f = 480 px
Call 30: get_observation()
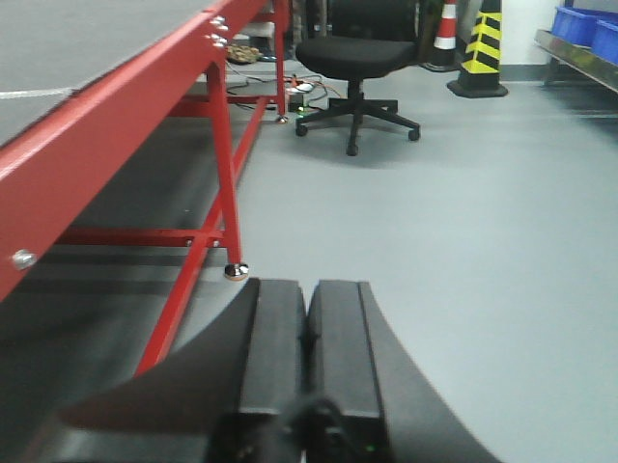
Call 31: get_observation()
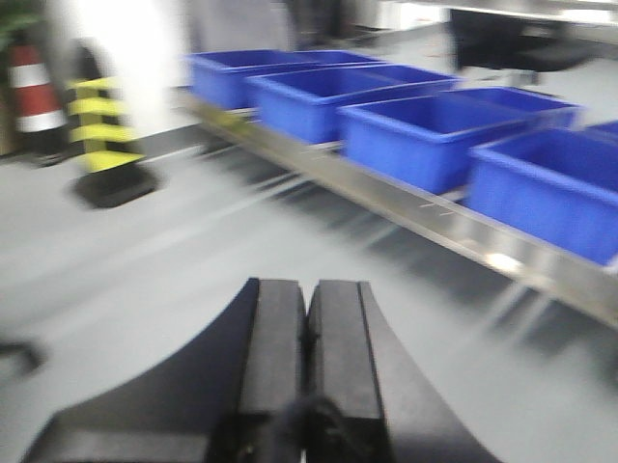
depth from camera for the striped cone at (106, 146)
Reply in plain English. 1.9 m.
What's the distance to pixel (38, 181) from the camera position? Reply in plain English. Pixel (38, 181) sits about 2.2 m away.
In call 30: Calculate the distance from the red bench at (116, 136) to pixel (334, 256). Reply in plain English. About 1.1 m apart.
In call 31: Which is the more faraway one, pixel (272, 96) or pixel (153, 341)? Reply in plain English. Farther: pixel (272, 96)
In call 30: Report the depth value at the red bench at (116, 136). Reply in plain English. 0.6 m or so.
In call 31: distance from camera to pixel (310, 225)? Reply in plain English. 1.9 m, roughly.
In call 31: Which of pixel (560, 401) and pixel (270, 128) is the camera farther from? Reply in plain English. That's pixel (270, 128).
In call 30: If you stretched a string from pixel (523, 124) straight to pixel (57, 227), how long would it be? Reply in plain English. It comes to 2.5 m.
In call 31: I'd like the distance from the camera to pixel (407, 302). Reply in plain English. I'd estimate 1.5 m.
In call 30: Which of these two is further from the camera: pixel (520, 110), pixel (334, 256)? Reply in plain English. Pixel (520, 110) is the farther one.
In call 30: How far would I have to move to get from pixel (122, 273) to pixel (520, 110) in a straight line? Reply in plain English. My estimate is 2.3 m.
